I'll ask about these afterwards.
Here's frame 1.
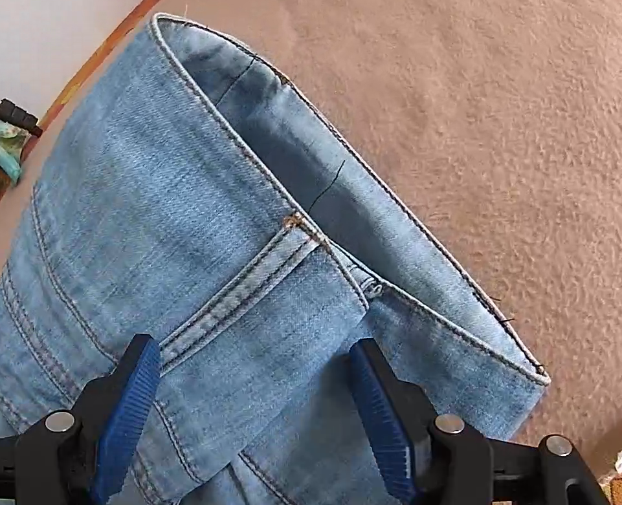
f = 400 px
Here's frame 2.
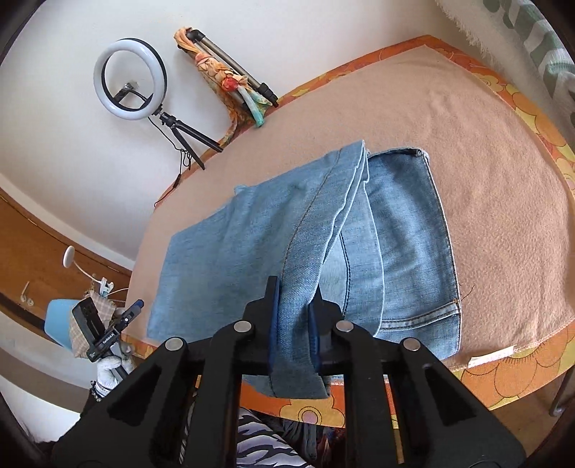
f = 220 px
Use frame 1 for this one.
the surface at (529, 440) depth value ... 9.0 cm.
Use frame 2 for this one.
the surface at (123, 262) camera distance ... 169.6 cm.
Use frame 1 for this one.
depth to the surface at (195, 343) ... 12.3 cm.
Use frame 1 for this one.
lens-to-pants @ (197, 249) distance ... 11.7 cm.
